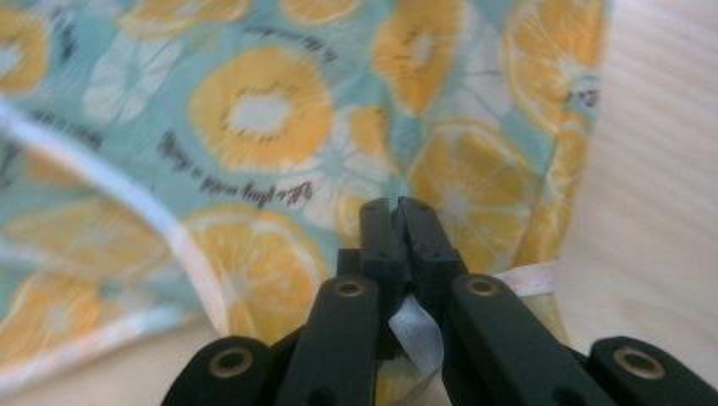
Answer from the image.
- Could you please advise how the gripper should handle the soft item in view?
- Pull gently to avoid tearing it
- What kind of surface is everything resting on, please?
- A pale, wood-like surface
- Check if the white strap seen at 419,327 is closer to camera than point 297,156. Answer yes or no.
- Yes.
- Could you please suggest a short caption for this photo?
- Gripper over citrus-print fabric
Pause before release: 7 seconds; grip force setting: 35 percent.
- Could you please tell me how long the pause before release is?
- The pause before release is 7 seconds.
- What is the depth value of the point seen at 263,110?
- The camera is 15.7 cm from the point seen at 263,110.
